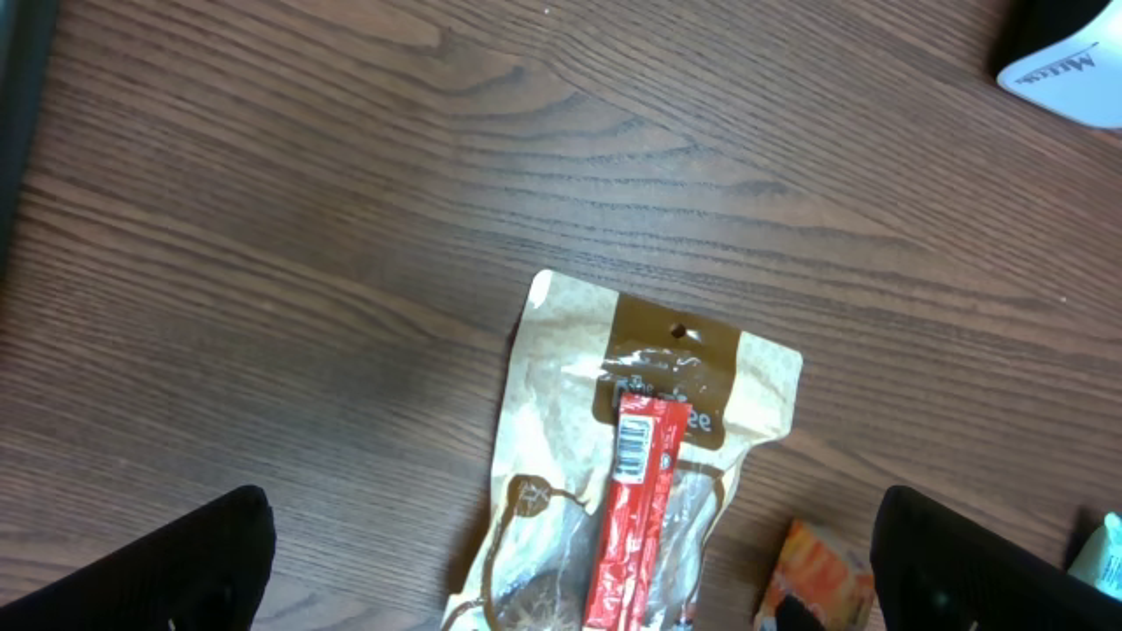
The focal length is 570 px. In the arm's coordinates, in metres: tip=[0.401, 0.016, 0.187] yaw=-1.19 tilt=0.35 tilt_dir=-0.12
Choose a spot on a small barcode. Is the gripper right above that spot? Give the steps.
Small barcode: at (633, 440)
Going straight down, the gripper lands at: (495, 326)
Offset right in the image ~ 0.060 m
Offset up in the image ~ -0.049 m
Image right, in the arm's axes = (cos(yaw), sin(yaw)) = (cos(-1.19), sin(-1.19)) = (0.372, -0.928)
Image up, in the arm's axes = (-sin(yaw), cos(yaw)) = (0.928, 0.372)
Move = offset right * image right + offset up * image up = 0.060 * (0.372, -0.928) + (-0.049) * (0.928, 0.372) = (-0.023, -0.074) m
New position = tip + move = (0.401, 0.016) + (-0.023, -0.074) = (0.378, -0.058) m
Length of the move = sqrt((-0.023)**2 + (-0.074)**2) = 0.077 m
Lined up (within 0.02 m)? 0.077 >= 0.02, so no
